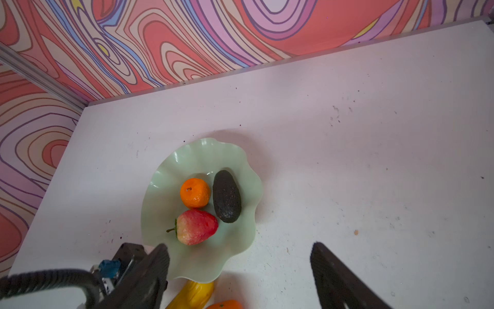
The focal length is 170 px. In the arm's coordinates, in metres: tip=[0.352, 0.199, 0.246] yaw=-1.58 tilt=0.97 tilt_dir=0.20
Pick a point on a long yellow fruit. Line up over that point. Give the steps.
Long yellow fruit: at (193, 297)
Spot straight below the gripper: (276, 249)
Error right in the picture ≈ -0.128 m
Error up in the picture ≈ -0.061 m
Picture right, in the arm's axes = (cos(yaw), sin(yaw)) = (cos(-1.58), sin(-1.58)) = (-0.009, -1.000)
Picture up, in the arm's axes = (-sin(yaw), cos(yaw)) = (1.000, -0.009)
Move = error right × picture right + error up × picture up = -0.128 × (-0.009, -1.000) + (-0.061) × (1.000, -0.009) = (-0.060, 0.129) m
Target = tip + move = (0.352, 0.199) + (-0.060, 0.129) = (0.292, 0.328) m
Length of the move = √((-0.060)² + 0.129²) = 0.142 m
Already lined up (within 0.02 m)? 0.142 ≥ 0.02, so no
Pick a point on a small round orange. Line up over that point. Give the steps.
Small round orange: at (194, 190)
Spot straight below the gripper: (276, 249)
Error right in the picture ≈ -0.140 m
Error up in the picture ≈ 0.095 m
Picture right, in the arm's axes = (cos(yaw), sin(yaw)) = (cos(-1.58), sin(-1.58)) = (-0.009, -1.000)
Picture up, in the arm's axes = (-sin(yaw), cos(yaw)) = (1.000, -0.009)
Move = error right × picture right + error up × picture up = -0.140 × (-0.009, -1.000) + 0.095 × (1.000, -0.009) = (0.096, 0.139) m
Target = tip + move = (0.352, 0.199) + (0.096, 0.139) = (0.448, 0.338) m
Length of the move = √(0.096² + 0.139²) = 0.169 m
Already lined up (within 0.02 m)? 0.169 ≥ 0.02, so no
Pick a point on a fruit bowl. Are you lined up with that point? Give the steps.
Fruit bowl: at (199, 159)
Spot straight below the gripper: (276, 249)
Error right in the picture ≈ -0.140 m
Error up in the picture ≈ 0.160 m
Picture right, in the arm's axes = (cos(yaw), sin(yaw)) = (cos(-1.58), sin(-1.58)) = (-0.009, -1.000)
Picture up, in the arm's axes = (-sin(yaw), cos(yaw)) = (1.000, -0.009)
Move = error right × picture right + error up × picture up = -0.140 × (-0.009, -1.000) + 0.160 × (1.000, -0.009) = (0.161, 0.139) m
Target = tip + move = (0.352, 0.199) + (0.161, 0.139) = (0.513, 0.338) m
Length of the move = √(0.161² + 0.139²) = 0.213 m
Lined up (within 0.02 m)? 0.213 ≥ 0.02, so no
